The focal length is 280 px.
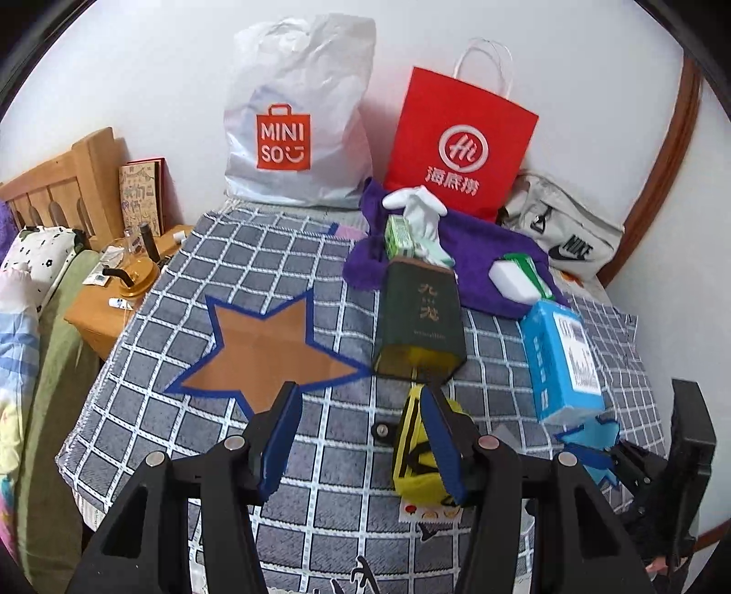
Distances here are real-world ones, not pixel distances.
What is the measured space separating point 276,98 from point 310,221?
20.0 cm

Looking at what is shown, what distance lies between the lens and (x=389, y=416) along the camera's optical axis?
251 mm

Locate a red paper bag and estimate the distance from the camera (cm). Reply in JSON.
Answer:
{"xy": [462, 137], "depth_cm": 36.8}

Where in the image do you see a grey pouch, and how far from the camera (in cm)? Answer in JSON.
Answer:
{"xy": [567, 229], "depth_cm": 43.8}

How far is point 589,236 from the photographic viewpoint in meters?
0.440

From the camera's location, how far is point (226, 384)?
23.6cm

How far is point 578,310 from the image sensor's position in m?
0.437

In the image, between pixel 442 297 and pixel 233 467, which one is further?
pixel 442 297

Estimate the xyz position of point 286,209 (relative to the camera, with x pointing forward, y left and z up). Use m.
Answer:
(0.430, 0.123, 0.178)

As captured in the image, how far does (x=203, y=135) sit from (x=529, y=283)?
0.722 meters

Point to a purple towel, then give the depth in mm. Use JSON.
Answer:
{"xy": [480, 247], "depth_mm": 471}

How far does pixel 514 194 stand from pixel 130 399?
0.685 meters

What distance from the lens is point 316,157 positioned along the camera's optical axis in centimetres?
34.7

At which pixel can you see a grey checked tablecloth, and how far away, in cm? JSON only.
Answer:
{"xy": [283, 256], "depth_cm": 35.9}

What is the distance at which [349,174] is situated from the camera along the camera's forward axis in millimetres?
397

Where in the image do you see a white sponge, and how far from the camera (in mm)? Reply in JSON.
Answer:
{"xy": [514, 279], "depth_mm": 375}

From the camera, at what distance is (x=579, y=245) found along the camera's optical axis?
0.450 metres

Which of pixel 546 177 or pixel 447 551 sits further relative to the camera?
pixel 546 177

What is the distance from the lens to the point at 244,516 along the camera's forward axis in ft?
0.169

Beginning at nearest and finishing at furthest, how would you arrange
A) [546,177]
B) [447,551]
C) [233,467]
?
[233,467] → [447,551] → [546,177]

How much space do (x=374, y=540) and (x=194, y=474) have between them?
0.606ft

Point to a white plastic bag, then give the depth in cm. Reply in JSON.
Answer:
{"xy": [297, 114], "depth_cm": 29.3}

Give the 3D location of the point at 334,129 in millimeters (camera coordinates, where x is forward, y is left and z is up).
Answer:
(312, 36, 251)
